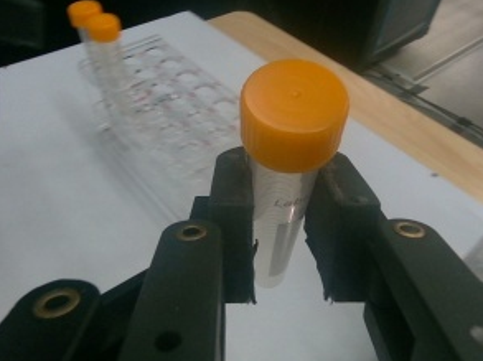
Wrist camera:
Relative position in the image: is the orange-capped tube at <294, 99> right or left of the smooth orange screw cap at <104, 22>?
Right.
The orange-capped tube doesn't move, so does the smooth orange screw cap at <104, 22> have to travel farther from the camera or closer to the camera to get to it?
Closer.
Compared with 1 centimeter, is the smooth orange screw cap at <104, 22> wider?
Yes.
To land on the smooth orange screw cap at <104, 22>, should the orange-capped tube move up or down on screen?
Up.
